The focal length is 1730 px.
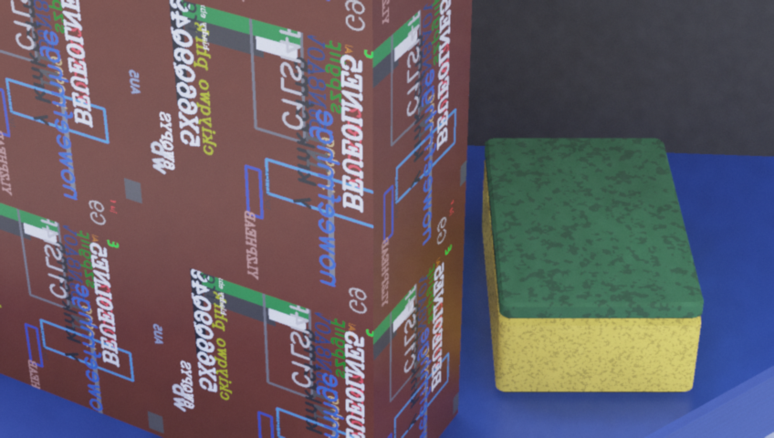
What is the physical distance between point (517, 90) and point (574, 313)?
14.3cm

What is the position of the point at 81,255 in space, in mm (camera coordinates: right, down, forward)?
(-86, 10, 489)

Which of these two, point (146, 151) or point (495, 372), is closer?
point (146, 151)

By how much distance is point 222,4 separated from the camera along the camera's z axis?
0.415 m

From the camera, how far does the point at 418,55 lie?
1.389ft

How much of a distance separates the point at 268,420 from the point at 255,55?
117 mm

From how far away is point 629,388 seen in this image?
52.8 cm

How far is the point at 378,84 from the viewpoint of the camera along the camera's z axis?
0.407 m

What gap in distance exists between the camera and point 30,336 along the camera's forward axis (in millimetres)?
520

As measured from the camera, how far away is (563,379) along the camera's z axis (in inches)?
20.72

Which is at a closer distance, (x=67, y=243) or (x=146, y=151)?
(x=146, y=151)

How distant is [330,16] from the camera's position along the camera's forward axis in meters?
0.401

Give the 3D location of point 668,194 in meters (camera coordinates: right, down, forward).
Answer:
(0.091, -0.008, 0.558)

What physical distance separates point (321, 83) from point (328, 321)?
72 millimetres

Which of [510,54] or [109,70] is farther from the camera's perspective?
[510,54]

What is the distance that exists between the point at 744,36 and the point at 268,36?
0.837 feet

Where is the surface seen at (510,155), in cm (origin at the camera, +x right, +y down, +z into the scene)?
(4.1, -2.1, 57.7)

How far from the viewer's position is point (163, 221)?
18.29 inches

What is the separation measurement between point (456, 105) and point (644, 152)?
0.142 meters

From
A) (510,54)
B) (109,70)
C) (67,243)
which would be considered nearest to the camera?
(109,70)

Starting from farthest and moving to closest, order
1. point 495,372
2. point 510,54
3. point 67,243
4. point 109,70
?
1. point 510,54
2. point 495,372
3. point 67,243
4. point 109,70

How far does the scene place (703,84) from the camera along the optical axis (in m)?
0.627

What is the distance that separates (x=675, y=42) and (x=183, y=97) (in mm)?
240
